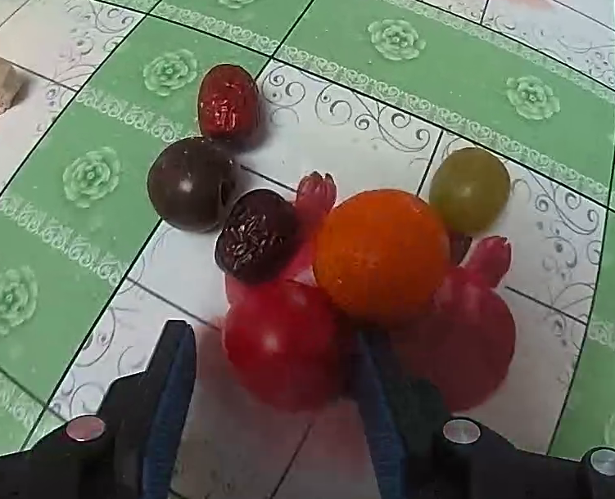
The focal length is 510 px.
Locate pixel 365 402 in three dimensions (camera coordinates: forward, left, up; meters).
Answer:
(0.106, -0.013, -0.033)

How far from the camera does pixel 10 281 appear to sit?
139 mm

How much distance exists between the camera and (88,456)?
0.234 ft

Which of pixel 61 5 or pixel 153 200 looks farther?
pixel 61 5

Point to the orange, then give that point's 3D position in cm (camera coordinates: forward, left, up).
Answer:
[382, 253], at (11.8, -1.7, -0.1)

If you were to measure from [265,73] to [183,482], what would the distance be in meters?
0.137

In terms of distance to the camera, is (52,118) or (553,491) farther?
(52,118)

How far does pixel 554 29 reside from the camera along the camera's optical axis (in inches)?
7.50

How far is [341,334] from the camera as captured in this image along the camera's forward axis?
0.390ft

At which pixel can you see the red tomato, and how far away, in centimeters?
(283, 344), 11.3 centimeters

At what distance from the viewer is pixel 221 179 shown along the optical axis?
13.6 centimetres

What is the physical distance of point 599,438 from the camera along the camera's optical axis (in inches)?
5.01

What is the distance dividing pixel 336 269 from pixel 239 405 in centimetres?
4.6

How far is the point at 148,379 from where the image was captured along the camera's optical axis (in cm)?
9.5

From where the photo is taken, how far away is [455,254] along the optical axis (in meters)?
0.148

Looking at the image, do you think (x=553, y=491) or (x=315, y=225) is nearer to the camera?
(x=553, y=491)

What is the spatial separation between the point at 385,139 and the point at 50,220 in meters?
0.114

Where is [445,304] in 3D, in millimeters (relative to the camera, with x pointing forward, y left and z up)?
(142, -40, -16)
